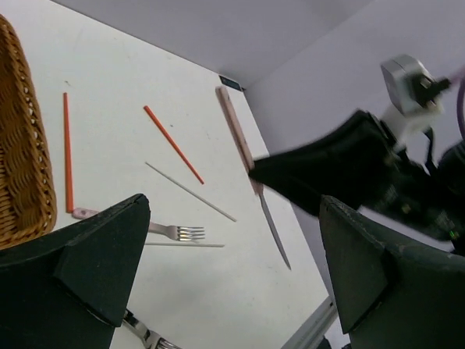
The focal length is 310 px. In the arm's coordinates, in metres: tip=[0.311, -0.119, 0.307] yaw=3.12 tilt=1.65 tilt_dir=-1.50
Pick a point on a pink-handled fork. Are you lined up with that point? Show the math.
Pink-handled fork: at (175, 231)
Where the gripper would land, going straight down: left of the picture
Offset right in the picture ≈ 0.168 m
Offset up in the picture ≈ 0.196 m
Picture right, in the arm's axes = (cos(yaw), sin(yaw)) = (cos(3.12), sin(3.12)) = (-1.000, 0.022)
Picture up, in the arm's axes = (-sin(yaw), cos(yaw)) = (-0.022, -1.000)
Move = offset right × picture right + offset up × picture up = 0.168 × (-1.000, 0.022) + 0.196 × (-0.022, -1.000) = (-0.172, -0.192) m
Target = tip + move = (0.311, -0.119) + (-0.172, -0.192) = (0.139, -0.311) m
Distance to move = √((-0.172)² + (-0.192)²) = 0.258 m
Lined up (within 0.02 m)? 0.258 ≥ 0.02, so no
